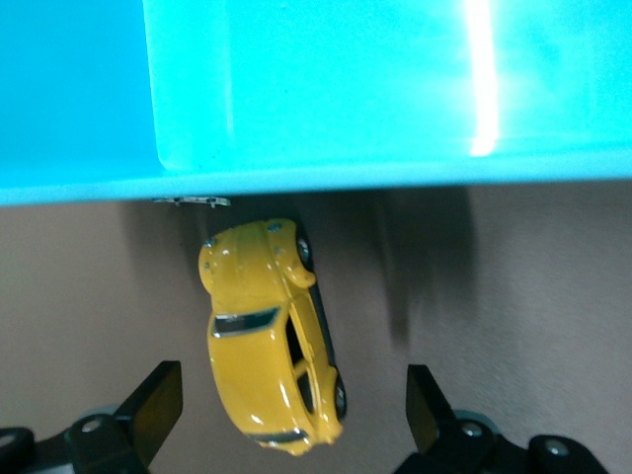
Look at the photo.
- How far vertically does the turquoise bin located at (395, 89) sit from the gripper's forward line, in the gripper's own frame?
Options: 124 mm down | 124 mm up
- 124 mm up
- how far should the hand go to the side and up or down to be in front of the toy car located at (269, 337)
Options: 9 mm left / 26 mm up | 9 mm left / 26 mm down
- 9 mm left / 26 mm up
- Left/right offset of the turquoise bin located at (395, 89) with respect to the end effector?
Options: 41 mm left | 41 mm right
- 41 mm right
